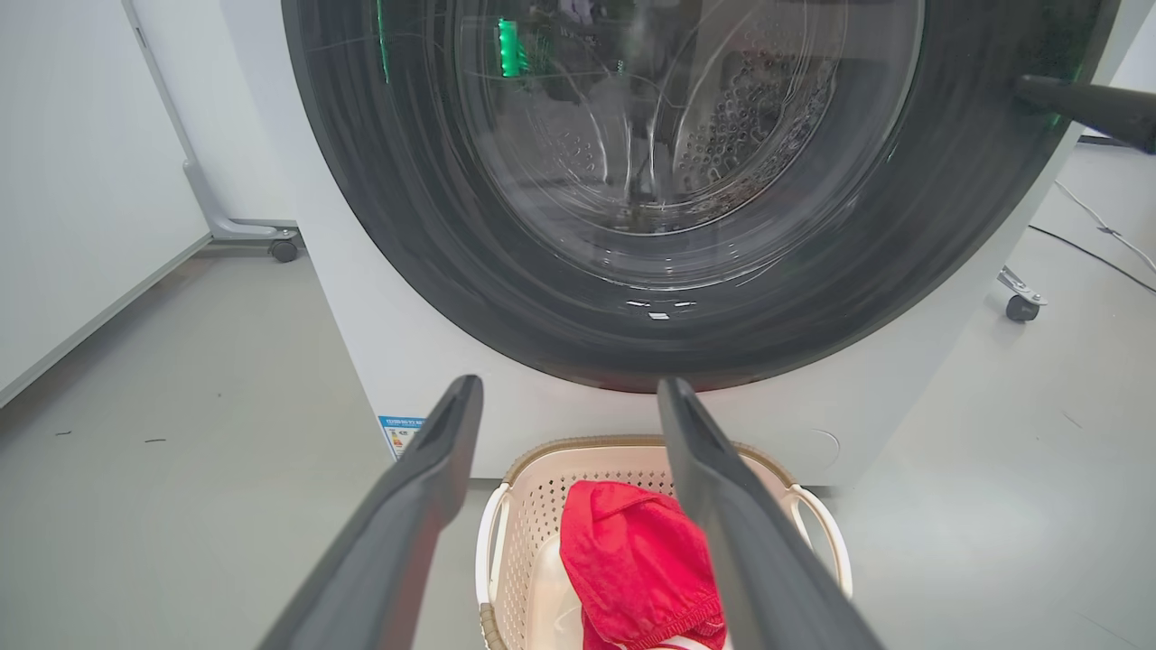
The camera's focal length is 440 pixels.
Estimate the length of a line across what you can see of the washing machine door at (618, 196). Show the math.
Physical size ≈ 52.1 cm
Edge pixels: (343, 196), (1041, 196)
Size in the image = 1041 − 343 = 698 px
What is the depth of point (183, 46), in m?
0.829
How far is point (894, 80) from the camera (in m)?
0.290
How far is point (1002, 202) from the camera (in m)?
0.285
